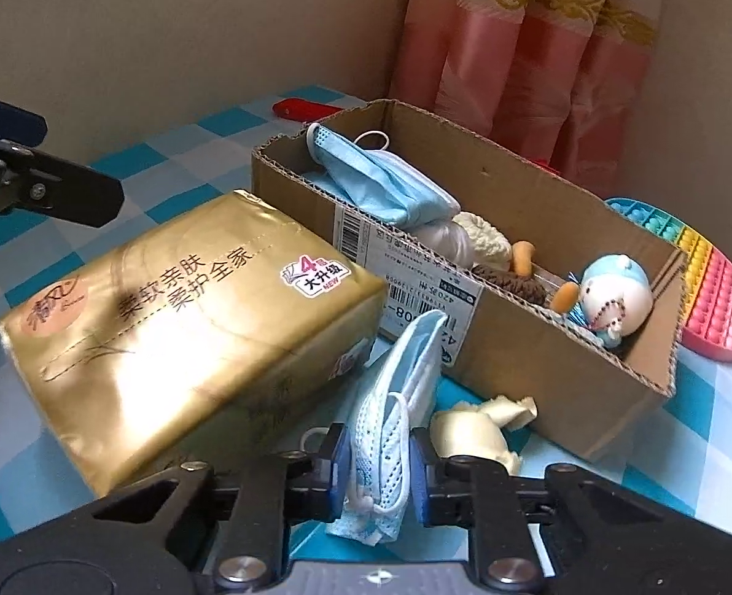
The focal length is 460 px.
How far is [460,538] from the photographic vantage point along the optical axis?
162mm

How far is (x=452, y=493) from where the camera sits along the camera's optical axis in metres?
0.10

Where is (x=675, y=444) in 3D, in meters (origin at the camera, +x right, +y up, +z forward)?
(0.178, -0.081, 0.209)

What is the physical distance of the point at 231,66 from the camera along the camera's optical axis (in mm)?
389

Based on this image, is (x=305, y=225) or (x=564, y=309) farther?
(x=564, y=309)

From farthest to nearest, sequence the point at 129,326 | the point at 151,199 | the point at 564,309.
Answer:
the point at 151,199
the point at 564,309
the point at 129,326

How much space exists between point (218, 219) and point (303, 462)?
0.12 meters

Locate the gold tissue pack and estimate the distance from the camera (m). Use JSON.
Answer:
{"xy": [180, 328], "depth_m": 0.142}

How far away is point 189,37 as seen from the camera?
0.33 meters

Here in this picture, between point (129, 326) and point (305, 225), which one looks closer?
point (129, 326)

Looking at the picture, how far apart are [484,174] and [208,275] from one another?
196 millimetres

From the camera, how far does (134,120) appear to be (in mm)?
338

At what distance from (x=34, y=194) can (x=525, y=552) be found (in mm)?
150

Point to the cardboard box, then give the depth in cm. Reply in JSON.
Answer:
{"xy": [518, 340], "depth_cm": 17.8}

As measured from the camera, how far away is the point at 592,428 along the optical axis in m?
0.18

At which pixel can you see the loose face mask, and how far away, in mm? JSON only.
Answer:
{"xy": [389, 420], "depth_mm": 138}

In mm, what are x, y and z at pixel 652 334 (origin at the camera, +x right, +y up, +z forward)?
(150, -17, 206)

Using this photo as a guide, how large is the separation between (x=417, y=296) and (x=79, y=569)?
0.17 metres

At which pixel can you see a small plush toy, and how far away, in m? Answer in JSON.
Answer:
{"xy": [616, 297], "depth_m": 0.222}

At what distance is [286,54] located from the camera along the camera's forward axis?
434 mm

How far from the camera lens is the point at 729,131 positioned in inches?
26.86
